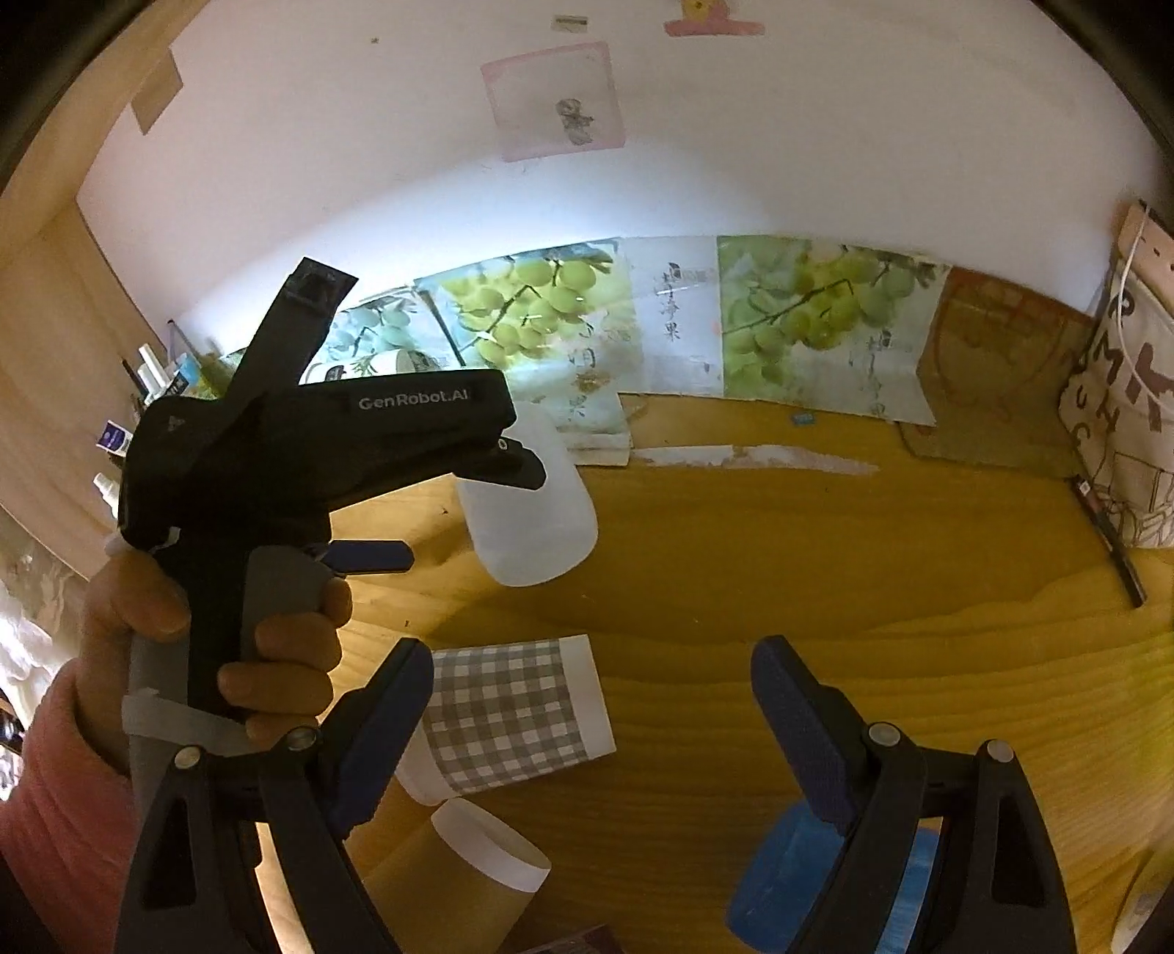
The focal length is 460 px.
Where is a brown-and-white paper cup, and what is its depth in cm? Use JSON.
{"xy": [511, 713], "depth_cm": 14.8}
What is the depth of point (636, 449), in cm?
27.8
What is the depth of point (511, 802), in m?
0.179
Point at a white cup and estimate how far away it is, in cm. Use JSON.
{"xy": [527, 534], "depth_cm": 20.7}
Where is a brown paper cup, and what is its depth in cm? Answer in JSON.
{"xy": [454, 889], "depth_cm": 11.6}
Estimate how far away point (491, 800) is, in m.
0.181
